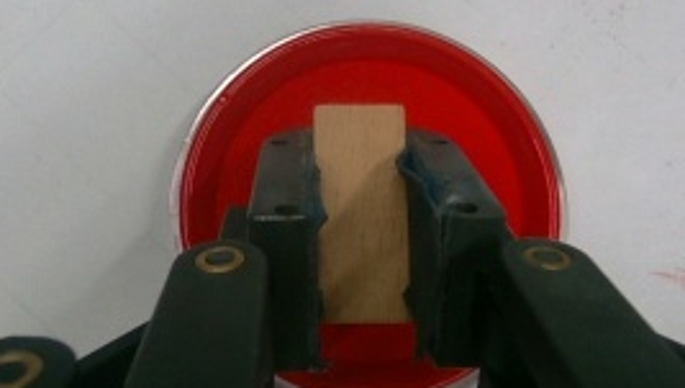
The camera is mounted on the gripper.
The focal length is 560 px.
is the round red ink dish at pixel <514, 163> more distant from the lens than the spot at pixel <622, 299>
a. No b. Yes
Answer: b
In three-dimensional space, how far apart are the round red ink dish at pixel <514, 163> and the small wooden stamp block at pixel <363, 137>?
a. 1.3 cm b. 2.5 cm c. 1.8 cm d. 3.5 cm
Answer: d
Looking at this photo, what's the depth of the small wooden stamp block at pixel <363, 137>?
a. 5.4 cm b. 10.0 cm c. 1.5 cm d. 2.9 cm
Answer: b
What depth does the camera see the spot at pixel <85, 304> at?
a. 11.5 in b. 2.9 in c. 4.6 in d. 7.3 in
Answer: c
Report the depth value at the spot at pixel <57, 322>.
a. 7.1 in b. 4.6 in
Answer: b
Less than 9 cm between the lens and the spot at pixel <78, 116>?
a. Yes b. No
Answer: b
